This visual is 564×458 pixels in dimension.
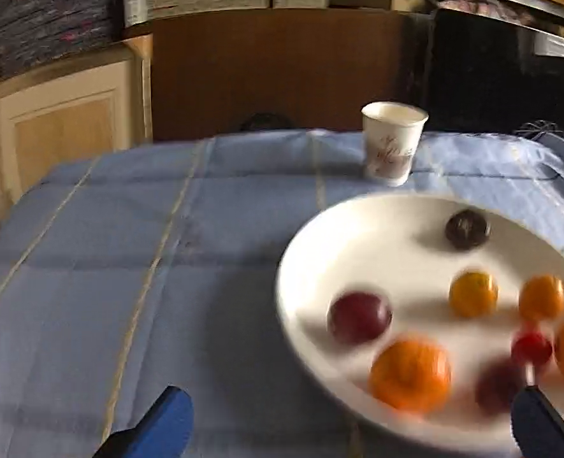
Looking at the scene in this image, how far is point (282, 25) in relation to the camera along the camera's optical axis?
43.34 inches

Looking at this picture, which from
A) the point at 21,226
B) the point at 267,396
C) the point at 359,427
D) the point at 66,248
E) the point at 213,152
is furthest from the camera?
the point at 213,152

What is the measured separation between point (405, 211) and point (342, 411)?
0.676ft

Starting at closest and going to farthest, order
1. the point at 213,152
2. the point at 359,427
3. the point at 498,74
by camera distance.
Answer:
the point at 359,427 < the point at 213,152 < the point at 498,74

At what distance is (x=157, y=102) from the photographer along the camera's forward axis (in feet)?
3.88

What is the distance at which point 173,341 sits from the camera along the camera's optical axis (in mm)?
272

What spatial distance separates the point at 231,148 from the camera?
529mm

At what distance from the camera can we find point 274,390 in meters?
0.24

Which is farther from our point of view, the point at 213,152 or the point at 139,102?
the point at 139,102

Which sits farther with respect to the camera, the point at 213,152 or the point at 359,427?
the point at 213,152

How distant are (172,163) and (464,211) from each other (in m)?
0.37

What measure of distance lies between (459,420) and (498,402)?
2.9 centimetres

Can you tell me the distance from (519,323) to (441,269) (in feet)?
0.27

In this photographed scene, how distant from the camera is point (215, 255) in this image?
0.35 metres

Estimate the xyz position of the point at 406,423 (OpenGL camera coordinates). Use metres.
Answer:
(0.062, -0.099, -0.175)

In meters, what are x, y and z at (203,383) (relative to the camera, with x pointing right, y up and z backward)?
(-0.055, -0.100, -0.243)

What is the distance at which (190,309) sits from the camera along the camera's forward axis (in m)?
0.30

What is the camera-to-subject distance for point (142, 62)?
108.0 centimetres

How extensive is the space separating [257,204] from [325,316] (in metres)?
0.18

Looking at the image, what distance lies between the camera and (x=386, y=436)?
0.670ft

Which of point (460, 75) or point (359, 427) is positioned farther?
point (460, 75)

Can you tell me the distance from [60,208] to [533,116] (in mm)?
1378

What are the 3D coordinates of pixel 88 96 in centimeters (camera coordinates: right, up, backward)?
(-62.7, 43.2, -109.6)
